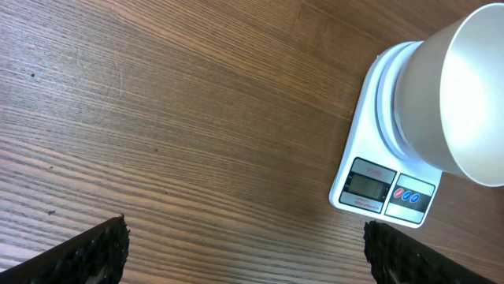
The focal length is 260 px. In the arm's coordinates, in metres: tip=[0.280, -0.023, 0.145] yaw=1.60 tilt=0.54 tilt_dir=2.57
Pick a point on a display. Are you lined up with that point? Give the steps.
Display: at (365, 186)
Where the gripper would land: (197, 174)
Offset right in the picture ≈ 0.187 m
Offset up in the picture ≈ -0.018 m
Picture right, in the arm's axes = (cos(yaw), sin(yaw)) = (cos(1.60), sin(1.60)) = (-0.029, 1.000)
Picture up, in the arm's axes = (-sin(yaw), cos(yaw)) = (-1.000, -0.029)
Move = offset right × picture right + offset up × picture up = 0.187 × (-0.029, 1.000) + (-0.018) × (-1.000, -0.029) = (0.013, 0.188) m
Goal = tip + move = (0.280, -0.023) + (0.013, 0.188) = (0.293, 0.165) m
Length of the move = √(0.013² + 0.188²) = 0.188 m
Lined up (within 0.02 m)? 0.188 ≥ 0.02, so no
